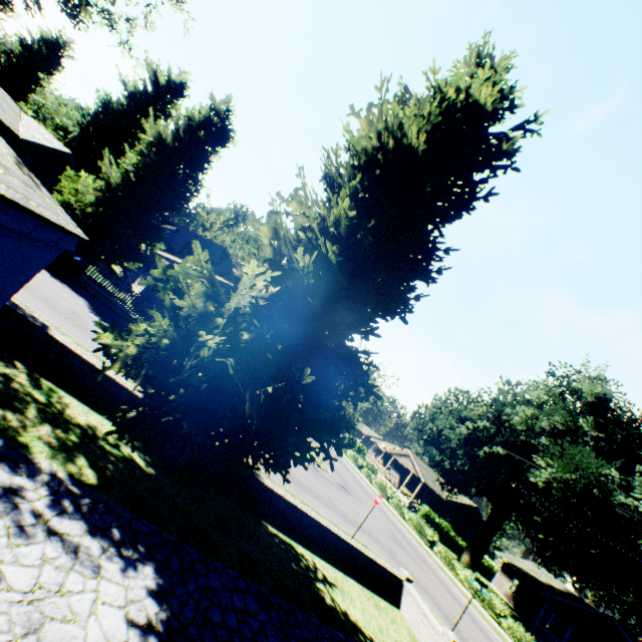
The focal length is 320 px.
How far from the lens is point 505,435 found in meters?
28.4

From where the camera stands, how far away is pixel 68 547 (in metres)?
4.70

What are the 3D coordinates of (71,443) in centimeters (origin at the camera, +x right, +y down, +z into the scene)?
(-517, 255, 666)

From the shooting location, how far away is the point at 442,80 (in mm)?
9266

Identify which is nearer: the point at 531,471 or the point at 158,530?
the point at 158,530

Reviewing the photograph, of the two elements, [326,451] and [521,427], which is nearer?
[326,451]

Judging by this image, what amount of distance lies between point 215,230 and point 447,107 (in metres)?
63.6

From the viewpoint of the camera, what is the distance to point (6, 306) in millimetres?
8047

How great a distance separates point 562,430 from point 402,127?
33313 millimetres

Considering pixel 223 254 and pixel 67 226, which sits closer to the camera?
pixel 67 226

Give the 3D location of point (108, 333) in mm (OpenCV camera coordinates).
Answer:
(-4402, 260, 6660)

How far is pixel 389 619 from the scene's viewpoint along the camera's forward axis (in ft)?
34.5

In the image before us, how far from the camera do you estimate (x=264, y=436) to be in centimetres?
759

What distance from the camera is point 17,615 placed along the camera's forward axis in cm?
359

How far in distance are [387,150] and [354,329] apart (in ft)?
16.3

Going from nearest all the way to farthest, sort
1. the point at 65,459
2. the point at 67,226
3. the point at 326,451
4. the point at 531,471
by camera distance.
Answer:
1. the point at 67,226
2. the point at 65,459
3. the point at 326,451
4. the point at 531,471

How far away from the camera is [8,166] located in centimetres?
443

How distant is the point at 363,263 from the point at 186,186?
19530mm

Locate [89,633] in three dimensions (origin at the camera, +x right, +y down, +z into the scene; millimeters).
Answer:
(-2849, 3850, 3955)

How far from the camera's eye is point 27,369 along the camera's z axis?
306 inches

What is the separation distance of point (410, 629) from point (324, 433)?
8698 millimetres

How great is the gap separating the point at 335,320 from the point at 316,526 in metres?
7.43

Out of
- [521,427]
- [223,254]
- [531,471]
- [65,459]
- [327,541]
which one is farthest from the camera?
[223,254]
